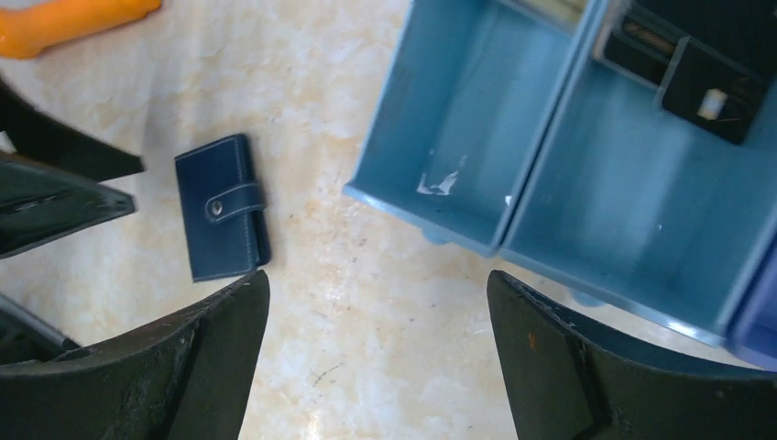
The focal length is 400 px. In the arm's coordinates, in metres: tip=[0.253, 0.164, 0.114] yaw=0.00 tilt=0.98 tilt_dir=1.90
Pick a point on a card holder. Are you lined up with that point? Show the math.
Card holder: at (219, 188)
Going straight down, the gripper lands at: (452, 261)
Error right in the picture ≈ -0.174 m
Error up in the picture ≈ 0.050 m
Picture right, in the arm's axes = (cos(yaw), sin(yaw)) = (cos(0.00), sin(0.00)) = (1.000, 0.000)
Picture up, in the arm's axes = (-sin(yaw), cos(yaw)) = (0.000, 1.000)
Move = error right * picture right + error up * picture up = -0.174 * (1.000, 0.000) + 0.050 * (0.000, 1.000) = (-0.174, 0.050) m
New position = tip + move = (0.253, 0.164) + (-0.174, 0.050) = (0.079, 0.214) m
Length of the move = sqrt((-0.174)^2 + 0.050^2) = 0.181 m
Lined up (within 0.02 m)? 0.181 >= 0.02, so no
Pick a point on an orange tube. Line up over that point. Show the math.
Orange tube: at (60, 20)
Going straight down, the gripper lands at: (452, 261)
Error right in the picture ≈ -0.359 m
Error up in the picture ≈ 0.211 m
Picture right, in the arm's axes = (cos(yaw), sin(yaw)) = (cos(0.00), sin(0.00)) = (1.000, 0.000)
Picture up, in the arm's axes = (-sin(yaw), cos(yaw)) = (0.000, 1.000)
Move = error right * picture right + error up * picture up = -0.359 * (1.000, 0.000) + 0.211 * (0.000, 1.000) = (-0.359, 0.211) m
New position = tip + move = (0.253, 0.164) + (-0.359, 0.211) = (-0.106, 0.375) m
Length of the move = sqrt((-0.359)^2 + 0.211^2) = 0.416 m
Already lined up (within 0.02 m)? 0.416 >= 0.02, so no
